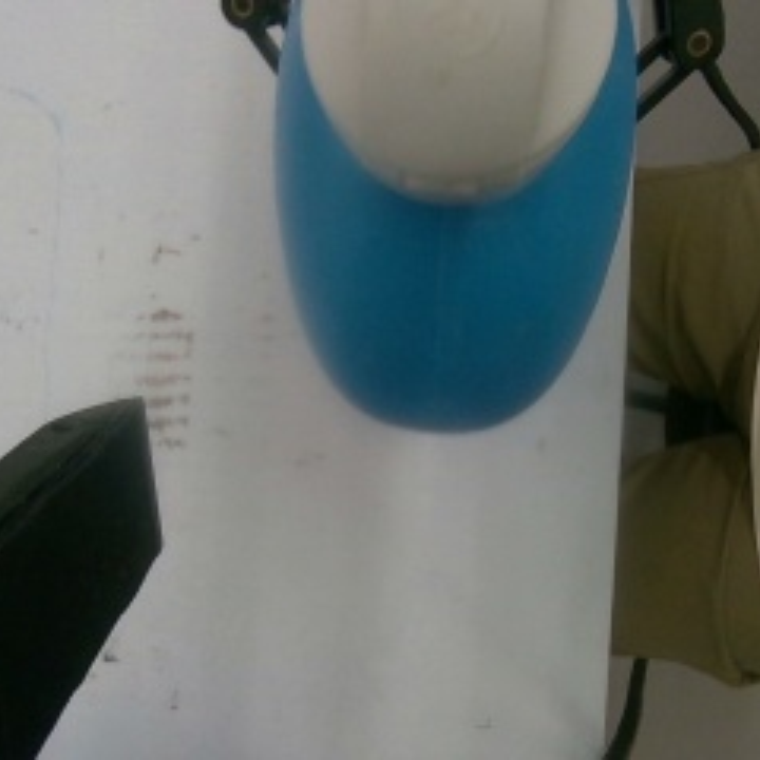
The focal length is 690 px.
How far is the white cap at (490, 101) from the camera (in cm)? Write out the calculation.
Physical size ≈ 3.3 cm
Opposite edges: (321, 101), (590, 101)
Size in the image = 590 − 321 = 269 px
Distance from the camera = focal length × physical size / size in the image = 690 × 3.3 / 269 = 8.5 cm
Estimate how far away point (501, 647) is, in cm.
35.0
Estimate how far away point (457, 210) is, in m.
0.090
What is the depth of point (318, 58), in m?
0.085
